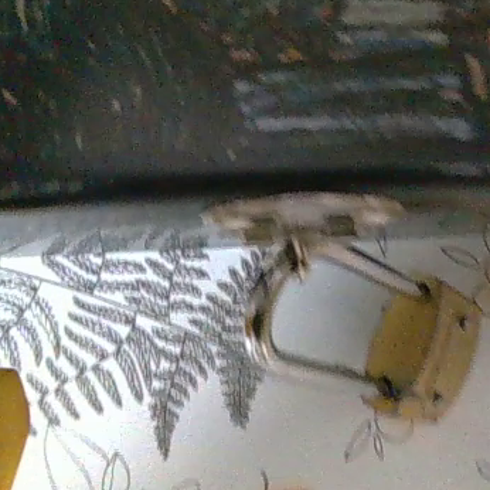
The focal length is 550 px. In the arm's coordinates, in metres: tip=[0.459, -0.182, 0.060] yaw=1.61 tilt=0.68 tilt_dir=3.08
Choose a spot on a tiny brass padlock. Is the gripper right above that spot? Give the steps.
Tiny brass padlock: pixel (422, 346)
Spot straight below the gripper: (268, 368)
Offset right in the picture: about 0.031 m
Offset up in the picture: about 0.006 m
Picture right, in the arm's axes = (cos(yaw), sin(yaw)) = (cos(1.61), sin(1.61)) = (-0.039, 0.999)
Picture up, in the arm's axes = (-sin(yaw), cos(yaw)) = (-0.999, -0.039)
Move = offset right * picture right + offset up * picture up = 0.031 * (-0.039, 0.999) + 0.006 * (-0.999, -0.039) = (-0.007, 0.031) m
Goal = tip + move = (0.459, -0.182) + (-0.007, 0.031) = (0.452, -0.151) m
Distance to move = sqrt((-0.007)^2 + 0.031^2) = 0.032 m
Lined up (within 0.02 m)? 0.032 >= 0.02, so no
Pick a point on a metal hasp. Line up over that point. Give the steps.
Metal hasp: pixel (302, 215)
Spot straight below the gripper: (268, 368)
Offset right in the picture: about 0.000 m
Offset up in the picture: about 0.024 m
Picture right, in the arm's axes = (cos(yaw), sin(yaw)) = (cos(1.61), sin(1.61)) = (-0.039, 0.999)
Picture up, in the arm's axes = (-sin(yaw), cos(yaw)) = (-0.999, -0.039)
Move = offset right * picture right + offset up * picture up = 0.000 * (-0.039, 0.999) + 0.024 * (-0.999, -0.039) = (-0.024, -0.001) m
Goal = tip + move = (0.459, -0.182) + (-0.024, -0.001) = (0.435, -0.183) m
Distance to move = sqrt((-0.024)^2 + (-0.001)^2) = 0.024 m
Lined up to begin with (within 0.02 m)? 0.024 >= 0.02, so no
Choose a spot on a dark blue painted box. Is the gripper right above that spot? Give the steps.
Dark blue painted box: pixel (266, 7)
Spot straight below the gripper: (268, 368)
Offset right in the picture: about -0.003 m
Offset up in the picture: about 0.045 m
Picture right, in the arm's axes = (cos(yaw), sin(yaw)) = (cos(1.61), sin(1.61)) = (-0.039, 0.999)
Picture up, in the arm's axes = (-sin(yaw), cos(yaw)) = (-0.999, -0.039)
Move = offset right * picture right + offset up * picture up = -0.003 * (-0.039, 0.999) + 0.045 * (-0.999, -0.039) = (-0.045, -0.005) m
Goal = tip + move = (0.459, -0.182) + (-0.045, -0.005) = (0.414, -0.187) m
Distance to move = sqrt((-0.045)^2 + (-0.005)^2) = 0.045 m
Lined up (within 0.02 m)? 0.045 >= 0.02, so no
